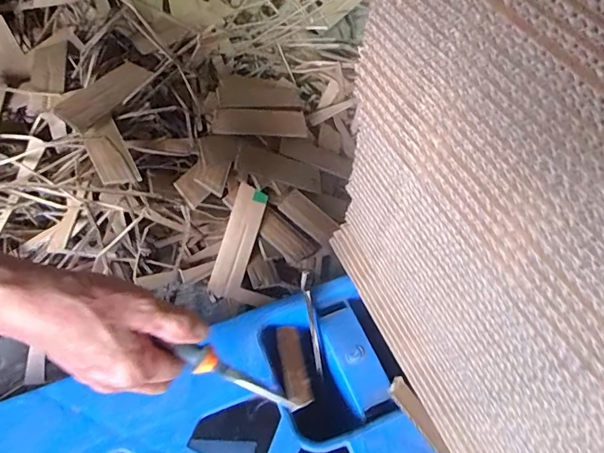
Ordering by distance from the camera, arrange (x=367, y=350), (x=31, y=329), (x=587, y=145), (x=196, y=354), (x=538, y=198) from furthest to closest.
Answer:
(x=367, y=350) → (x=196, y=354) → (x=31, y=329) → (x=538, y=198) → (x=587, y=145)

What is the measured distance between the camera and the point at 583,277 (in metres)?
0.17

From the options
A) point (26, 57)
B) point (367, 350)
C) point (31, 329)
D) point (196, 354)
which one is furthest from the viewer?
point (26, 57)

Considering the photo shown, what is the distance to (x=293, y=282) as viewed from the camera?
0.59 metres

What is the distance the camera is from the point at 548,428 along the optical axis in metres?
0.23

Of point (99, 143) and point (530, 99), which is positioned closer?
point (530, 99)

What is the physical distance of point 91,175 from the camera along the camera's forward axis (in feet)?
1.61

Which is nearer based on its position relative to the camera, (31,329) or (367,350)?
(31,329)

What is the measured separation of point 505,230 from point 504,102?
0.184 ft

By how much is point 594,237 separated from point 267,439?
1.381 feet

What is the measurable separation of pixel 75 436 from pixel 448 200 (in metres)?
0.34

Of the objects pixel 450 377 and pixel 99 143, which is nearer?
pixel 450 377

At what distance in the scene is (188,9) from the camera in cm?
64.1

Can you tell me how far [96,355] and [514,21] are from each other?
26.3 cm

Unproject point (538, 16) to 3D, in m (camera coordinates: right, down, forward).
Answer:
(0.071, -0.063, 0.136)

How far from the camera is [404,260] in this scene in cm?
31.7

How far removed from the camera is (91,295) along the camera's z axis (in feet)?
0.84

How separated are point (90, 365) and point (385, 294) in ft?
0.76

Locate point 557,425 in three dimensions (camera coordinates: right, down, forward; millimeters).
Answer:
(126, 98, 224)

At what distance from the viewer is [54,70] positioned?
531 millimetres

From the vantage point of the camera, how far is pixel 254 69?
687mm

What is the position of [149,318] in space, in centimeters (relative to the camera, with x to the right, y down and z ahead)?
(-9.4, 5.7, 27.5)

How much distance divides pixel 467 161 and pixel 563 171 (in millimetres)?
51
